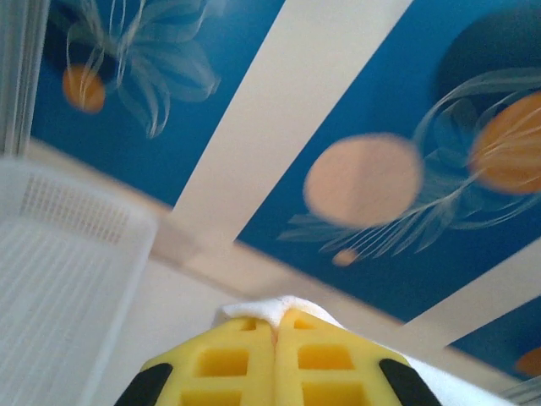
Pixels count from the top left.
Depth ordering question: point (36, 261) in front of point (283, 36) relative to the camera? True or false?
False.
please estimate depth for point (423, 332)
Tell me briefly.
Roughly 72.3 cm from the viewpoint.
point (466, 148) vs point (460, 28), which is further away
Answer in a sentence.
It's point (466, 148).
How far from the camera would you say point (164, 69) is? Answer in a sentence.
That's 44.4 cm.
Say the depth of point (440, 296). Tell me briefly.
Estimated at 64.9 cm.
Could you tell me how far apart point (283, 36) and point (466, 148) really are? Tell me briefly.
Roughly 29.6 cm in a straight line.
